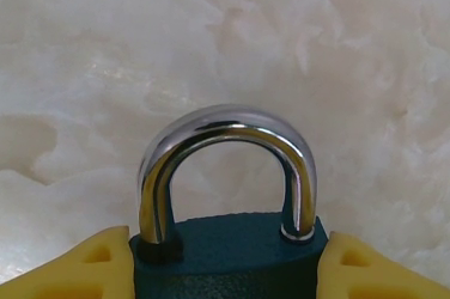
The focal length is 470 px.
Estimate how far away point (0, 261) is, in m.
0.194
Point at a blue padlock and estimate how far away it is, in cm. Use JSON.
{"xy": [225, 284], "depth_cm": 8.1}
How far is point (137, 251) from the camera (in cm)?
8.5
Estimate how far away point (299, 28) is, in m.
0.238
